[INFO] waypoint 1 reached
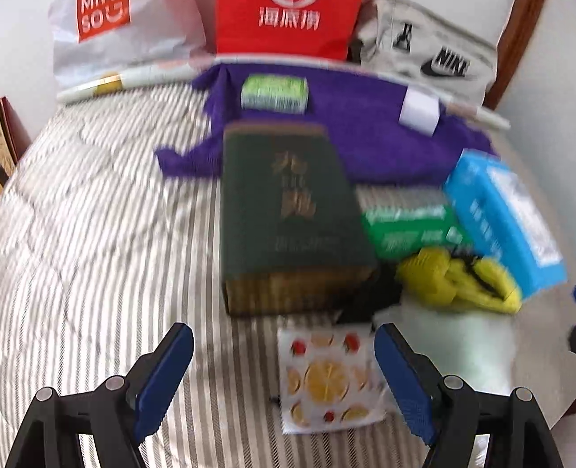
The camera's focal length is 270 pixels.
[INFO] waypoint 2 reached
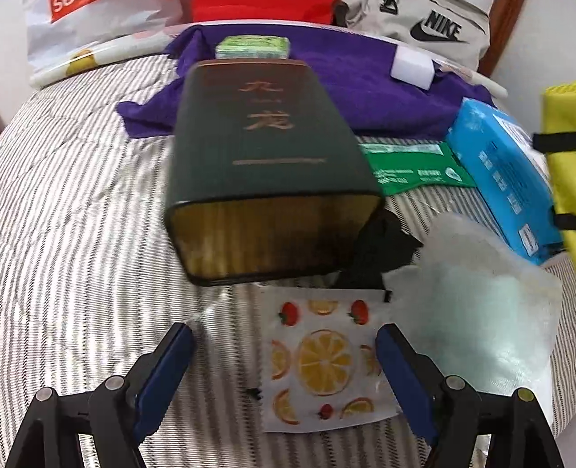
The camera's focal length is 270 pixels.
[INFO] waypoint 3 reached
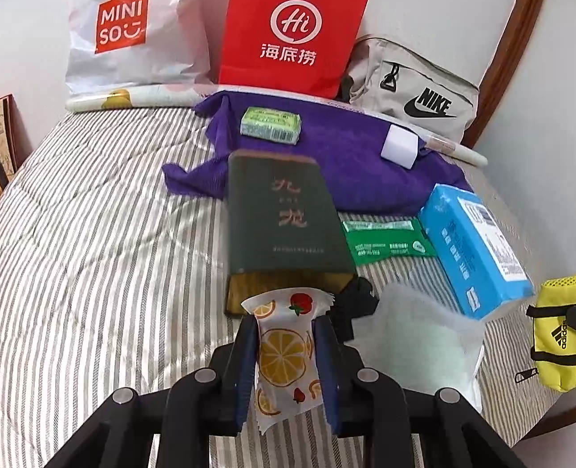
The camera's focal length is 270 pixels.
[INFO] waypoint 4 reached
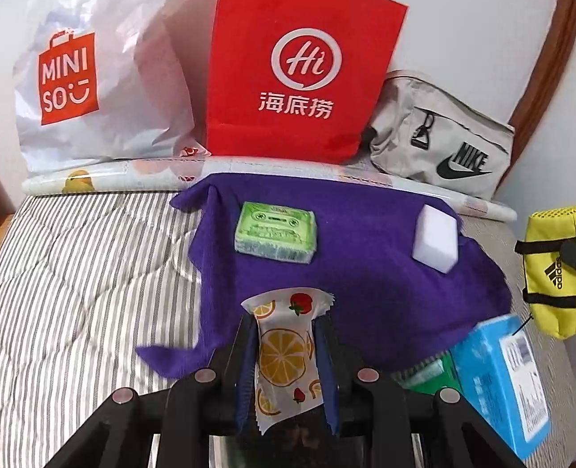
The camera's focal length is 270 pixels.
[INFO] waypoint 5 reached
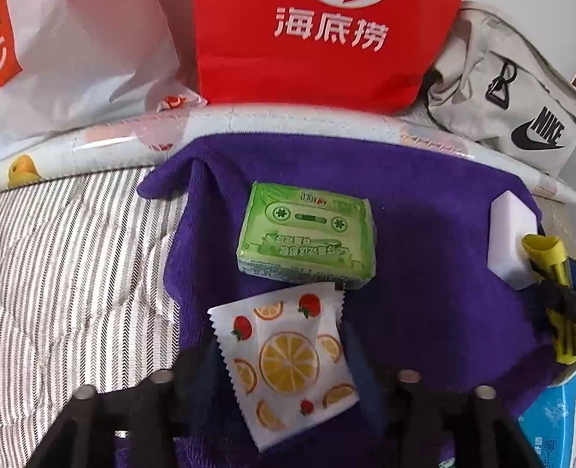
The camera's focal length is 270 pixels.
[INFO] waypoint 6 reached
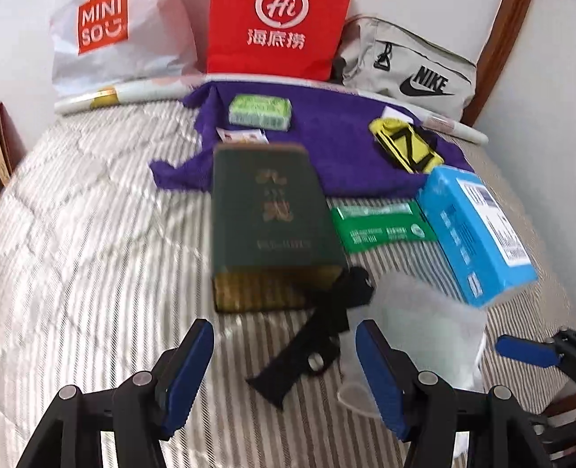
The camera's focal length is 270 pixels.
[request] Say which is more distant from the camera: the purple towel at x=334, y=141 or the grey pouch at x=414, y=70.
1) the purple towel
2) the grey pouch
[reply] 2)
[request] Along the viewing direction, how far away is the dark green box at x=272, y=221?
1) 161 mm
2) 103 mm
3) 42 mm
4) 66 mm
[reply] 1)
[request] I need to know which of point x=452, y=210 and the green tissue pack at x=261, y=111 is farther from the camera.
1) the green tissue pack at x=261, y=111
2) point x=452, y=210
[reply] 1)
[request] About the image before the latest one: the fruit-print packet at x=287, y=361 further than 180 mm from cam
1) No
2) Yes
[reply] 1)
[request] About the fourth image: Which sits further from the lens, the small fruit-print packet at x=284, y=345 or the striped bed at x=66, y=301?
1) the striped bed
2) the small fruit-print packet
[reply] 1)
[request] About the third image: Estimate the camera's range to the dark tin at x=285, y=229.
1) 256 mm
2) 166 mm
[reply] 2)
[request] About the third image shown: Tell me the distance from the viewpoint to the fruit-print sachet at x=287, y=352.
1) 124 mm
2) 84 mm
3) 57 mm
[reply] 1)
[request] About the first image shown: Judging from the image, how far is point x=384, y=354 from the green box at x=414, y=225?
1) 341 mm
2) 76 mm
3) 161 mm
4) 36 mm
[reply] 3)
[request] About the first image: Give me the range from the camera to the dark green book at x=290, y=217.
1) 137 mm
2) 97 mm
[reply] 1)
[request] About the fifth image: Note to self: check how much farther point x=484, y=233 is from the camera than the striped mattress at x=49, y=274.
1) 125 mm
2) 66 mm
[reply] 2)
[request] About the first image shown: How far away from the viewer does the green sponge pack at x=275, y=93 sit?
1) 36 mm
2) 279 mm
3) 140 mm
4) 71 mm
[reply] 2)
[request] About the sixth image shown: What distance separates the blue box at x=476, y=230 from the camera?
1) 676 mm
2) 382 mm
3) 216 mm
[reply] 3)
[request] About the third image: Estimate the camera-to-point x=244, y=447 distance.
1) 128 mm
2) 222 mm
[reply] 1)
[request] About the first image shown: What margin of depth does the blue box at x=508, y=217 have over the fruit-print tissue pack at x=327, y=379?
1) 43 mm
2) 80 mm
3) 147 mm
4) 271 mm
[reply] 1)
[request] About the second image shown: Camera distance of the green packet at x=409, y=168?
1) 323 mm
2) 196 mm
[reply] 2)
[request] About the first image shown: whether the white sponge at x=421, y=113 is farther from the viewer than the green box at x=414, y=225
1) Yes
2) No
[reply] 1)
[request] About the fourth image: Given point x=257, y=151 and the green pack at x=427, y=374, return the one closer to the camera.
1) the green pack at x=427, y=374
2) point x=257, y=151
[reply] 1)
